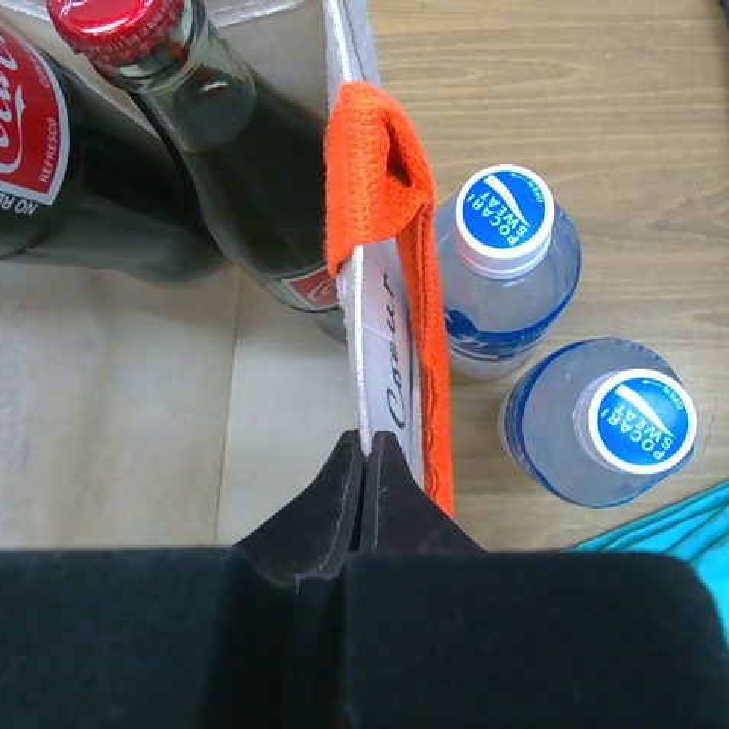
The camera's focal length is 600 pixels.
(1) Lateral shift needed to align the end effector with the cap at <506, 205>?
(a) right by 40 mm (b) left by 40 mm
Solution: a
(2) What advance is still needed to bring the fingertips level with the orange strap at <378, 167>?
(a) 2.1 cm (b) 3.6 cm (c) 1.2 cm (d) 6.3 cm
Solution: b
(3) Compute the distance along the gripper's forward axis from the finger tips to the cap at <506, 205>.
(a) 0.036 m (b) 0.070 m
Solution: b
